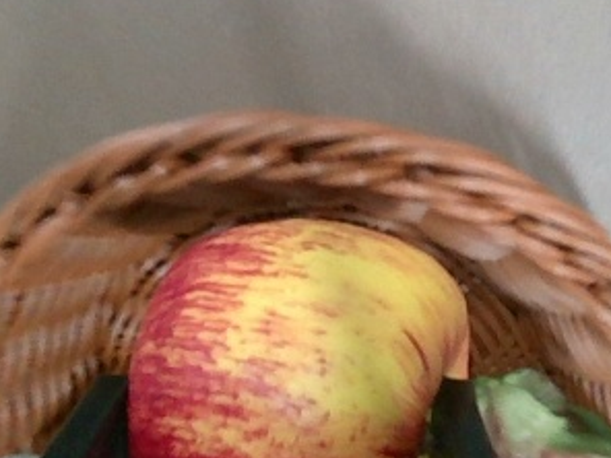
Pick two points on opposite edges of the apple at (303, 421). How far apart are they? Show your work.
Real size ≈ 5.0 cm
Opposite edges: (131, 394), (423, 440)
Size in pixels = √((423 − 131)² + (440 − 394)²) = 296 px
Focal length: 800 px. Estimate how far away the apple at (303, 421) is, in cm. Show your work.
Depth = focal length × real size ÷ size in pixels = 800 × 5.0 ÷ 296 = 13.5 cm
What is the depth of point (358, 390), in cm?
12.6
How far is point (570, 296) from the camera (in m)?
0.206
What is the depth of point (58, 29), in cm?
26.5
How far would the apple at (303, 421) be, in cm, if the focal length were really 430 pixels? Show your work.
Depth = focal length × real size ÷ size in pixels = 430 × 5.0 ÷ 296 = 7.3 cm
